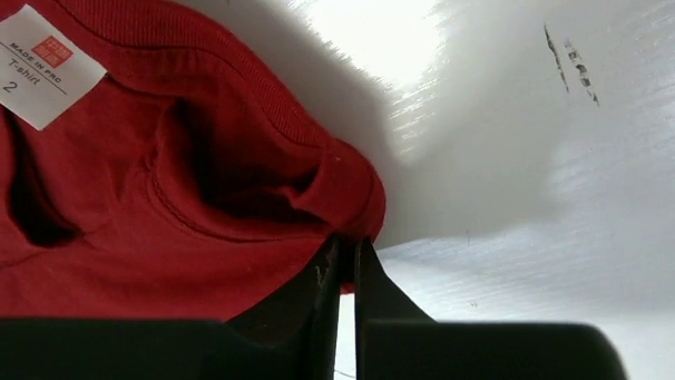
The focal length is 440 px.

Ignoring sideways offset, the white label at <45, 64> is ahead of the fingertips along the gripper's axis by 32 millimeters.
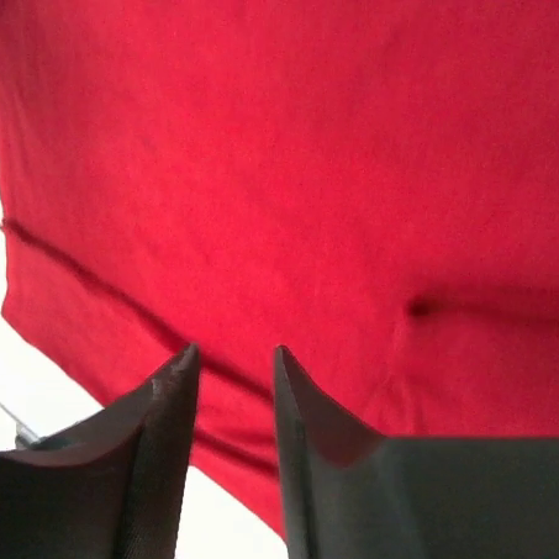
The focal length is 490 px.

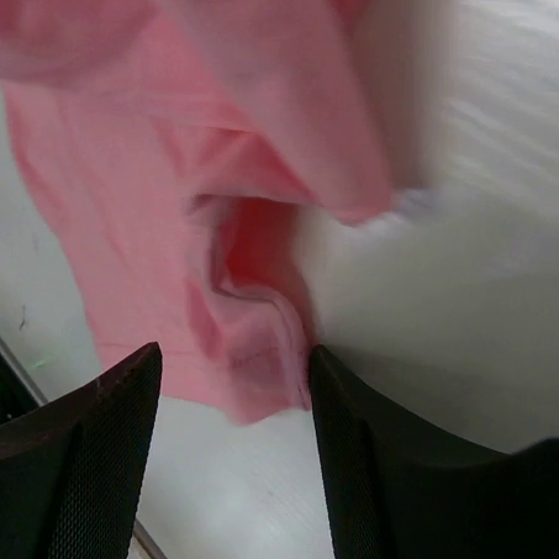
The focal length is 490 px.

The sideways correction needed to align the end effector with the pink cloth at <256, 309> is 6 millimeters right.
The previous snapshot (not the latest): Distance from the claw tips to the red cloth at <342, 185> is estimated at 121 millimeters.
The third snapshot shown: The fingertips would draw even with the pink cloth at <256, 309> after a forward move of 9 millimeters.
